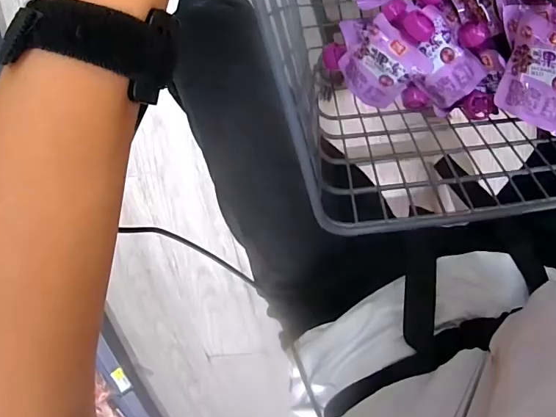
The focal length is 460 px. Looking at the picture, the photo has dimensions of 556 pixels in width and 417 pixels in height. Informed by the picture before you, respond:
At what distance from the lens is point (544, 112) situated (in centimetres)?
35.1

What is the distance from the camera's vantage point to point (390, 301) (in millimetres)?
445

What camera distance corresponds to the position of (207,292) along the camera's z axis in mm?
1327

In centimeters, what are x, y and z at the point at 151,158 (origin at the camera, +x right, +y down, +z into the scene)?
(-31.7, -12.2, 110.2)

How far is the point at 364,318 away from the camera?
45.0 centimetres

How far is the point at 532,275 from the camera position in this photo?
433 millimetres

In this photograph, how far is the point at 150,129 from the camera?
1055 millimetres

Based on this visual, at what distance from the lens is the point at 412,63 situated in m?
0.42

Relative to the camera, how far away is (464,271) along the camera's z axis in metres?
0.44

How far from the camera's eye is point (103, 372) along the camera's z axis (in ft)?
4.27
